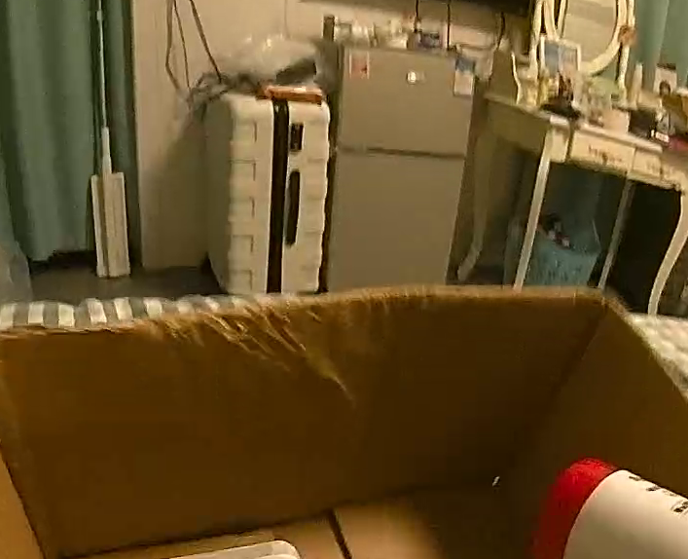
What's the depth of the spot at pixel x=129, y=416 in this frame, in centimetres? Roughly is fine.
15 cm.
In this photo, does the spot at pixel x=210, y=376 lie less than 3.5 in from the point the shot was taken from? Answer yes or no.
No.
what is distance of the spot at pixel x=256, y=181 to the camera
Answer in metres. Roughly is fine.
1.53 m.
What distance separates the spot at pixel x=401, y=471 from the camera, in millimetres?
225 mm.
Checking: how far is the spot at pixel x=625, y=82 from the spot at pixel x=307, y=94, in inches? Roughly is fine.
51 in.
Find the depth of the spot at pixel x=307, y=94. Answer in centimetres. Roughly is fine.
151 cm.
